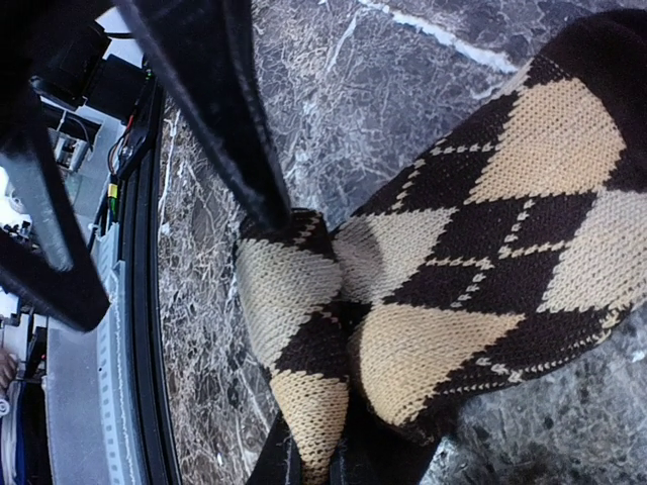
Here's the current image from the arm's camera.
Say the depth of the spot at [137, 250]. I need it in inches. The camera is 9.3 inches from the spot at [137, 250].
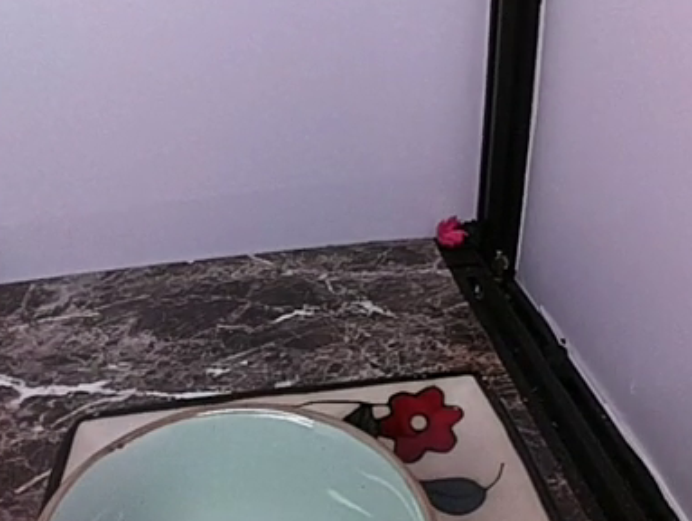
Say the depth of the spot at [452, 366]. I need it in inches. The camera is 13.4 inches from the spot at [452, 366].
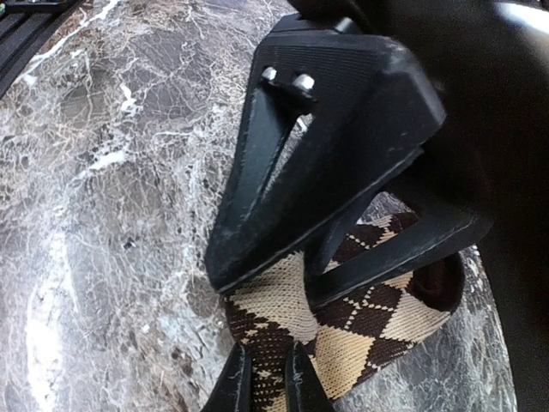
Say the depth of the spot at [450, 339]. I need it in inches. The camera is 5.5 inches from the spot at [450, 339].
